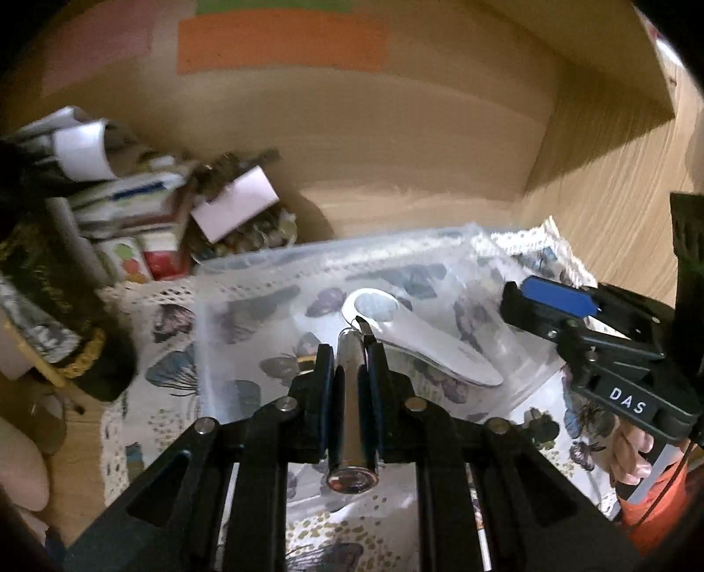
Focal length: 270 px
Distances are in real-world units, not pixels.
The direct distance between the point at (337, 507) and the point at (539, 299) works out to 18.8 centimetres.
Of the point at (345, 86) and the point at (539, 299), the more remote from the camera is the point at (345, 86).
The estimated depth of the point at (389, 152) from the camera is 29.5 centimetres.
